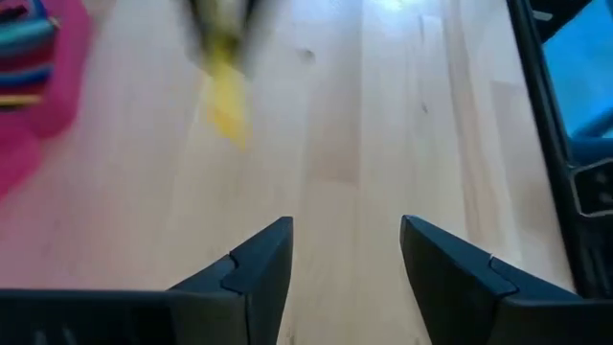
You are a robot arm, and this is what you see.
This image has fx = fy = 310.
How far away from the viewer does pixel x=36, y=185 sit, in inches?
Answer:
The range from the camera to pixel x=36, y=185 is 8.4 inches.
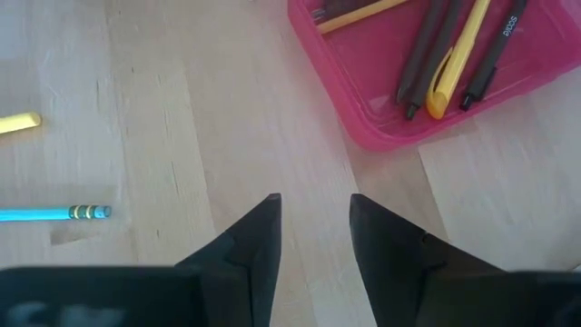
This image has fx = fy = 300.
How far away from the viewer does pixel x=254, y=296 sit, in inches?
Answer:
The range from the camera to pixel x=254, y=296 is 2.4 inches.
